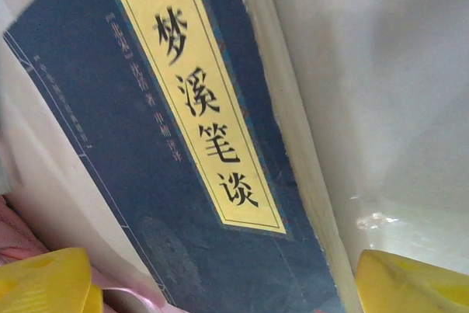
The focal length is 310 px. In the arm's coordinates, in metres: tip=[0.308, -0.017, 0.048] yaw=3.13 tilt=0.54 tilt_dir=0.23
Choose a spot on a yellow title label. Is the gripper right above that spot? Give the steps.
Yellow title label: at (197, 100)
Going straight down, the gripper lands at: (257, 214)
Offset right in the picture ≈ -0.024 m
Offset up in the picture ≈ 0.040 m
Picture right, in the arm's axes = (cos(yaw), sin(yaw)) = (cos(3.13), sin(3.13)) = (-1.000, 0.012)
Picture up, in the arm's axes = (-sin(yaw), cos(yaw)) = (-0.012, -1.000)
Move = offset right × picture right + offset up × picture up = -0.024 × (-1.000, 0.012) + 0.040 × (-0.012, -1.000) = (0.024, -0.040) m
Goal = tip + move = (0.308, -0.017) + (0.024, -0.040) = (0.332, -0.057) m
Distance to move = √(0.024² + (-0.040)²) = 0.047 m
Lined up (within 0.02 m)? 0.047 ≥ 0.02, so no
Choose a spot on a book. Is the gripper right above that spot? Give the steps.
Book: at (166, 200)
Going straight down, the gripper lands at: (257, 214)
Offset right in the picture ≈ -0.046 m
Offset up in the picture ≈ -0.015 m, after correcting for the viewing angle (in raw pixels, the point is above the landing spot)
Picture right, in the arm's axes = (cos(yaw), sin(yaw)) = (cos(3.13), sin(3.13)) = (-1.000, 0.012)
Picture up, in the arm's axes = (-sin(yaw), cos(yaw)) = (-0.012, -1.000)
Move = offset right × picture right + offset up × picture up = -0.046 × (-1.000, 0.012) + (-0.015) × (-0.012, -1.000) = (0.046, 0.014) m
Goal = tip + move = (0.308, -0.017) + (0.046, 0.014) = (0.354, -0.003) m
Distance to move = √(0.046² + 0.014²) = 0.048 m
Lined up (within 0.02 m)? 0.048 ≥ 0.02, so no
